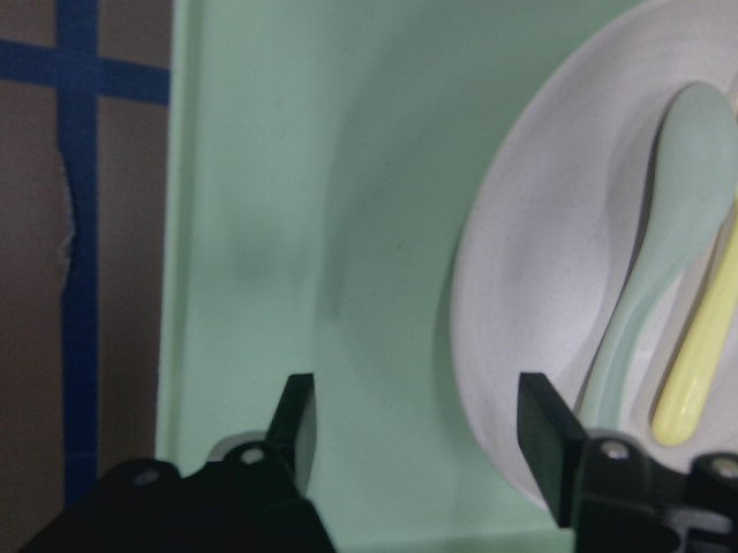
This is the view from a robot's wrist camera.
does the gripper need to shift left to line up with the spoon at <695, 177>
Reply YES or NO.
NO.

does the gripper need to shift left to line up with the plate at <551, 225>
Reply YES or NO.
NO.

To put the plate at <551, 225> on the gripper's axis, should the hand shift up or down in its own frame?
Move up.

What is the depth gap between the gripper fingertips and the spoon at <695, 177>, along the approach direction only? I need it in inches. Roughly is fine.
2 in forward.

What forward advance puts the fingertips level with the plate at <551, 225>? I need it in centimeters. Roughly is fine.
Close to 5 cm.

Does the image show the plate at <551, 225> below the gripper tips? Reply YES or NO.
NO.

